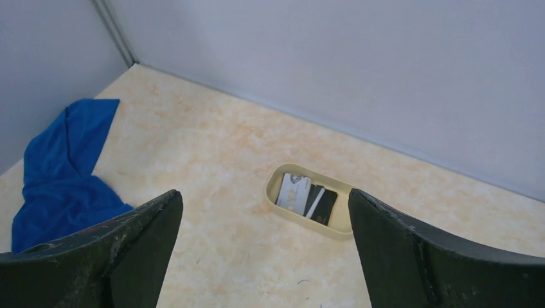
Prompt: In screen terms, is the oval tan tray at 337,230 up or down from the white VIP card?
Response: down

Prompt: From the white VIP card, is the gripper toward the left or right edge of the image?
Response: left

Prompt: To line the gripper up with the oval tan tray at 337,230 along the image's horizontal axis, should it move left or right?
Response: right

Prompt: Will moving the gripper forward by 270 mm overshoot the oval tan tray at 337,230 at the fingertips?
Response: yes

